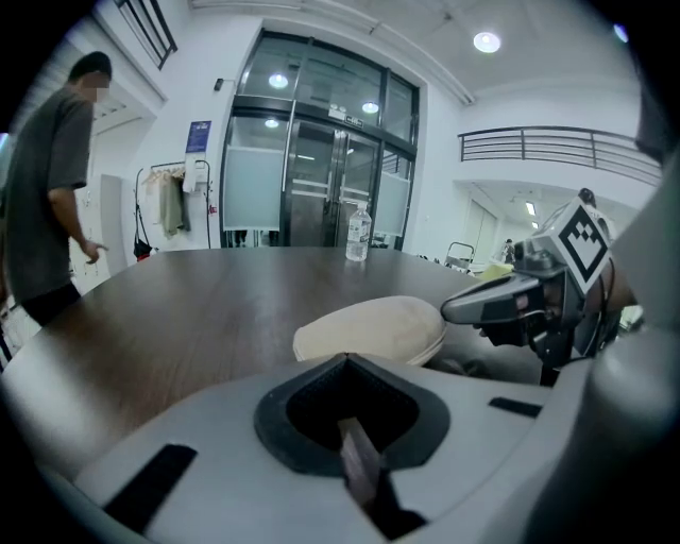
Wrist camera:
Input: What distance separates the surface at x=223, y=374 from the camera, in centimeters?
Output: 11.2 cm.
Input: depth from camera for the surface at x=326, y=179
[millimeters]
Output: 2417 mm.
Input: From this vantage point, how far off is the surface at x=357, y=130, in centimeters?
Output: 220.5 cm.
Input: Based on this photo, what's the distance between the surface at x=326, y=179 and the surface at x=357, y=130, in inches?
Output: 41.6 in.
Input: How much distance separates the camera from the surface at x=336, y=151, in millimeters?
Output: 2299 mm.
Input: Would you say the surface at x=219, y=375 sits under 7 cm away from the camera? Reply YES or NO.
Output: NO.
